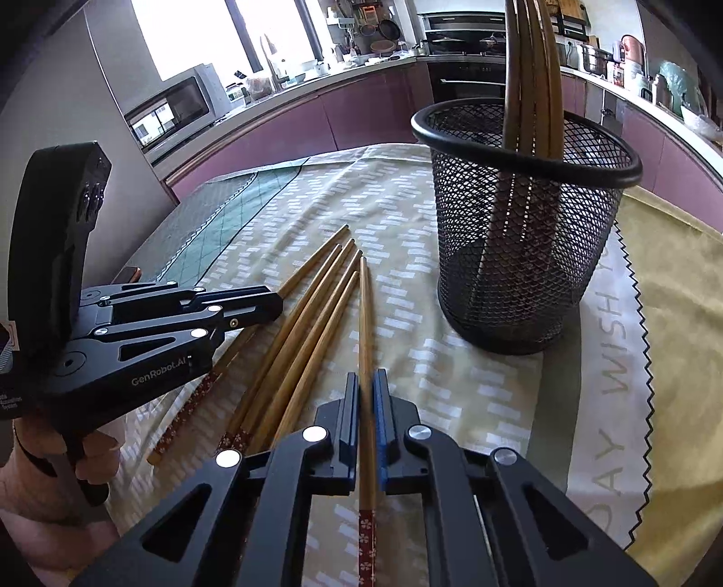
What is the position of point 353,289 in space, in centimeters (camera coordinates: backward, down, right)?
(-17.0, -1.4, -0.6)

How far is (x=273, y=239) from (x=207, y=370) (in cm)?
15.5

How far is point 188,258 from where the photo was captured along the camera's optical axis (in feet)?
0.856

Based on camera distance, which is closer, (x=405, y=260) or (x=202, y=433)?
(x=202, y=433)

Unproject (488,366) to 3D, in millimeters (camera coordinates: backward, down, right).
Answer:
(-121, 26, 60)

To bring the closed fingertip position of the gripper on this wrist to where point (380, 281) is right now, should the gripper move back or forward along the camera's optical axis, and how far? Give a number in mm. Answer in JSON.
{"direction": "forward", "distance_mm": 41}

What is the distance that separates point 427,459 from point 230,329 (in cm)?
11.6

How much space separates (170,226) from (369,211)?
0.339m

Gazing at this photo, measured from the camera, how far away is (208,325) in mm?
118

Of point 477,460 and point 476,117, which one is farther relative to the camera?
point 476,117

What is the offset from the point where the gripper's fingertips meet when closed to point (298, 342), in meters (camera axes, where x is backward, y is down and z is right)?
(-0.024, -0.019, -0.037)

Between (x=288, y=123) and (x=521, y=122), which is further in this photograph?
(x=288, y=123)

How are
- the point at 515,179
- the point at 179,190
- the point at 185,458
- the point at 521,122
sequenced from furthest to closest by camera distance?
the point at 179,190
the point at 185,458
the point at 521,122
the point at 515,179

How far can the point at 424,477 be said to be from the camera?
66 millimetres

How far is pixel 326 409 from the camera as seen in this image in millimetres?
95

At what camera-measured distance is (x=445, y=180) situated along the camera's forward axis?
0.083 metres

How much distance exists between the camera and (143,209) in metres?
0.415

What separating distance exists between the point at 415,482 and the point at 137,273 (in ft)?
1.295

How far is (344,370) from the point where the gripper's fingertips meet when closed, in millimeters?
16

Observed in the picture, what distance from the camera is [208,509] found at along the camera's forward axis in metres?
0.046

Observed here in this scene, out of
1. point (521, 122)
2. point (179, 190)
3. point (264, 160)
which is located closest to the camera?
point (521, 122)

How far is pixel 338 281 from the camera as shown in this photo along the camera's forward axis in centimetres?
17.6

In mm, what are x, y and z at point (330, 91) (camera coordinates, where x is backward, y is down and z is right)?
(-908, -949, -140)

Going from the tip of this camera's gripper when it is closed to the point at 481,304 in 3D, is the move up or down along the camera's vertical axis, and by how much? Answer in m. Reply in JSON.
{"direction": "up", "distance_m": 0.040}

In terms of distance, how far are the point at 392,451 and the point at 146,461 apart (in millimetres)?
176

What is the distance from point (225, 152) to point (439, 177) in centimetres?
79.5

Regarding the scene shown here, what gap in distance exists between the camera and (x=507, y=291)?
9.5 centimetres
